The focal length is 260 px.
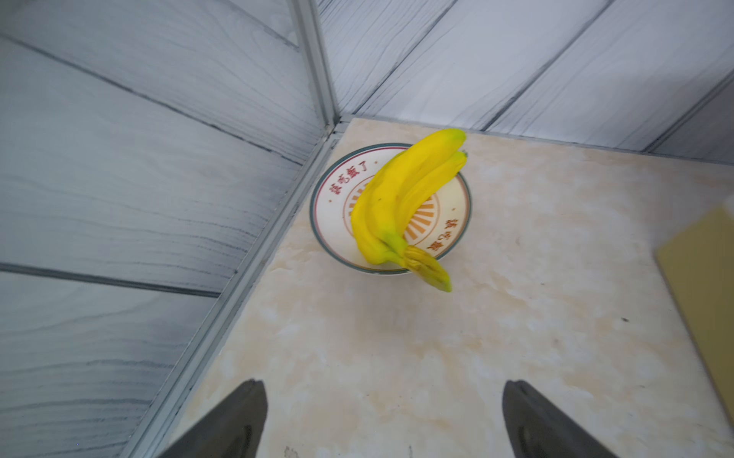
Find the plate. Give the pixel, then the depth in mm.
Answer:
(323,199), 336 mm

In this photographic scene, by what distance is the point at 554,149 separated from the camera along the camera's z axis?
375 millimetres

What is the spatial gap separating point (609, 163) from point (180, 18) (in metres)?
0.532

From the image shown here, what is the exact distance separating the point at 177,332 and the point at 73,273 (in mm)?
121

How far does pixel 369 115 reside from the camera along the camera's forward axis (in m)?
0.464

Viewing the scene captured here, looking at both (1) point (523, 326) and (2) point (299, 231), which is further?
(2) point (299, 231)

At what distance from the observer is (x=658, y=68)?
301mm

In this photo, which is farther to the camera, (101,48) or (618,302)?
(618,302)

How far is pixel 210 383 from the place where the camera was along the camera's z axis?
245mm

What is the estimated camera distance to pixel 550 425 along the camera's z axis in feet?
0.223

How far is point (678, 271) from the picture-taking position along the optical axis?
248mm

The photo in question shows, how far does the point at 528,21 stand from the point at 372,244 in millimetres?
315

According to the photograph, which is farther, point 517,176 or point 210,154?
point 517,176

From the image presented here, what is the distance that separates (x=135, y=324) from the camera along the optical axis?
0.256 meters

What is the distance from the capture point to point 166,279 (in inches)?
10.85

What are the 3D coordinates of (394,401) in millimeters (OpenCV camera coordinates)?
(16, 132, 228)

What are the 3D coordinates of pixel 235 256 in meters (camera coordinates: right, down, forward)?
(-0.199, 0.019, 0.364)

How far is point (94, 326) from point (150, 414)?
9.0cm
